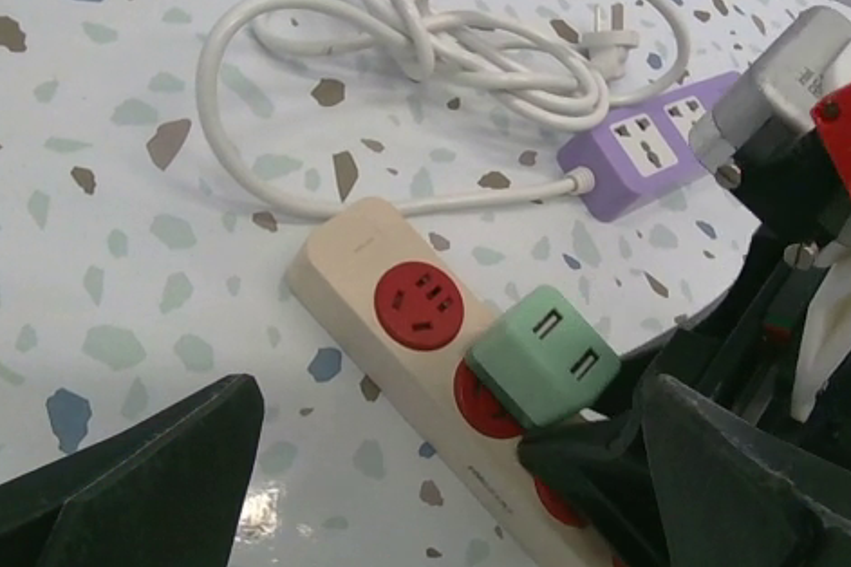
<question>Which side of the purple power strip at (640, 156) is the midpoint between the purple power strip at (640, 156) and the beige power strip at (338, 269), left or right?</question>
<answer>left</answer>
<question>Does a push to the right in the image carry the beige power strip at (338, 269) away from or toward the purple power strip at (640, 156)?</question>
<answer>toward</answer>
